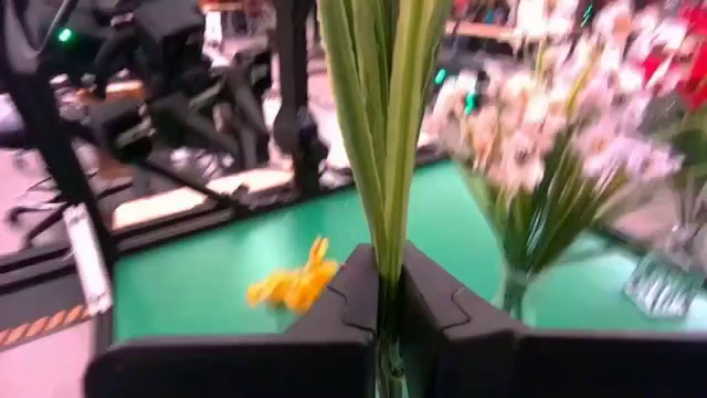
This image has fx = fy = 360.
Determine whether the surface at (334, 320) is positioned at a distance of less than 4.7 centimeters from the camera. nope
How far away does the surface at (407, 357) sit from the point where this was shot, in centimetres? roughly 8.6 centimeters
Is distance camera to the surface at (140, 71) smaller than 43 centimeters? yep
Checking: how far is the surface at (586, 165) from my camera right now, in centimetres? roughly 28.5 centimeters
Tell me the distance from the viewpoint to the surface at (221, 274). Report lengths in centimetres. roughly 53.4 centimeters
Does the surface at (626, 312) sit beyond the 100 centimeters mark from the camera? nope
In this picture, how far from the camera is the surface at (169, 166), in centimetres? roughly 54.9 centimeters
